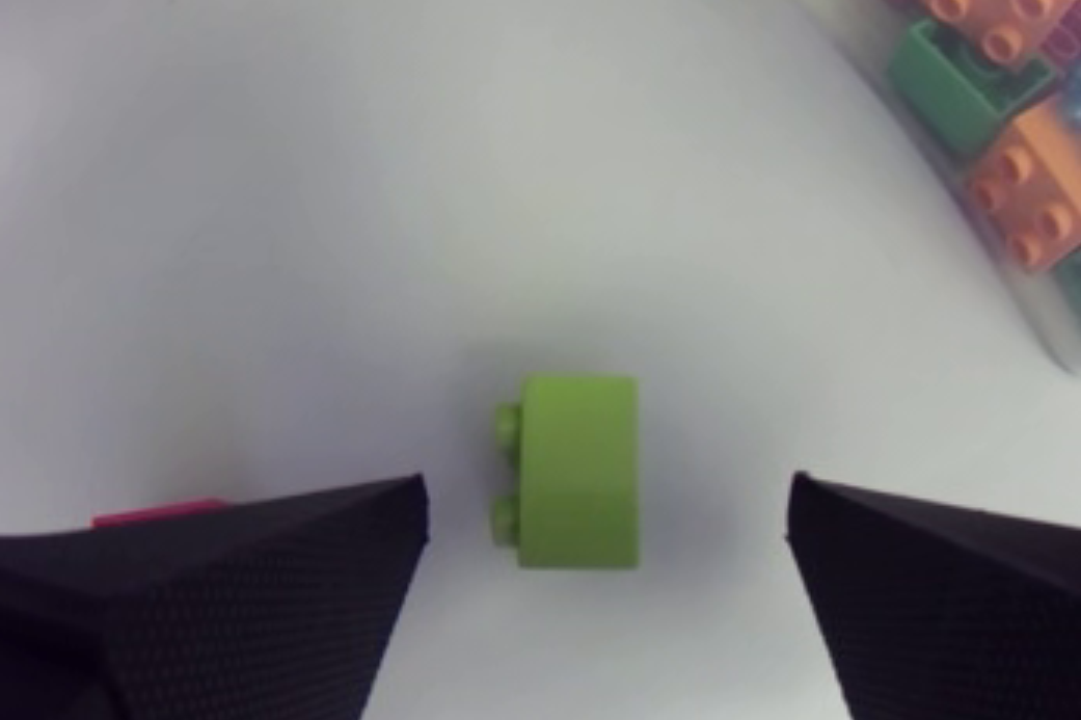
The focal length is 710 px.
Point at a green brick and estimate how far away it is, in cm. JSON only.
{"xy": [577, 472], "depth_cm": 11.0}
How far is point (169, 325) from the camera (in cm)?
14.6
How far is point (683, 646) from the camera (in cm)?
13.0
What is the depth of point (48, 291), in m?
0.15
